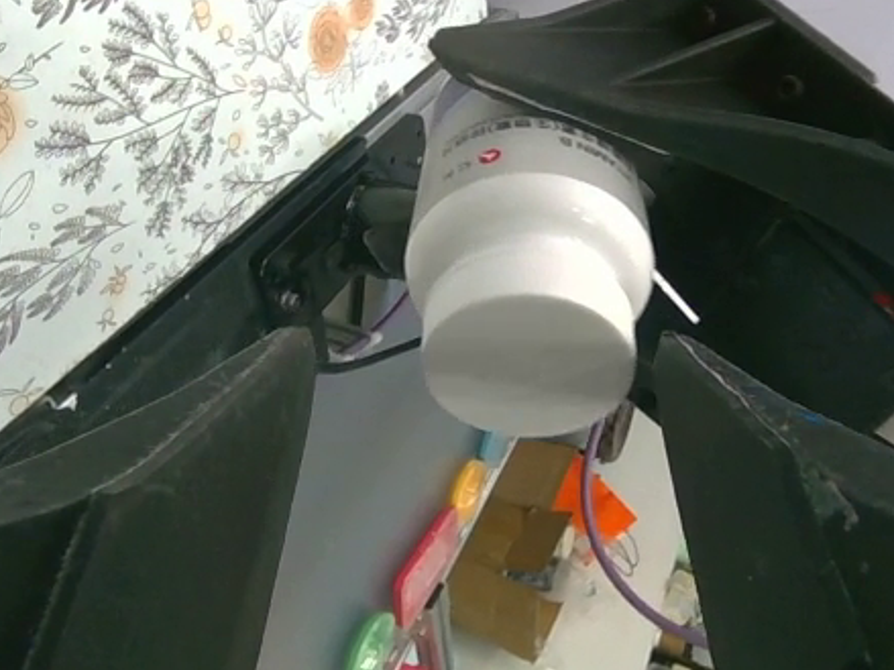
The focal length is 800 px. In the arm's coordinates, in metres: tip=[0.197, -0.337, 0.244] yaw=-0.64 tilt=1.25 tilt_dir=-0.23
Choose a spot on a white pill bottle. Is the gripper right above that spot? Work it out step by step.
White pill bottle: at (532, 261)
Spot straight below the gripper: (483, 350)
Error right in the picture ≈ 0.002 m
Error up in the picture ≈ 0.019 m
Picture right, in the arm's axes = (cos(yaw), sin(yaw)) = (cos(-0.64), sin(-0.64)) = (0.802, -0.597)
Picture up, in the arm's axes = (-sin(yaw), cos(yaw)) = (0.597, 0.802)
Move = error right × picture right + error up × picture up = 0.002 × (0.802, -0.597) + 0.019 × (0.597, 0.802) = (0.013, 0.014) m
New position = tip + move = (0.197, -0.337) + (0.013, 0.014) = (0.210, -0.323) m
Distance to move = √(0.013² + 0.014²) = 0.019 m
Lined up (within 0.02 m)? 0.019 < 0.02, so yes
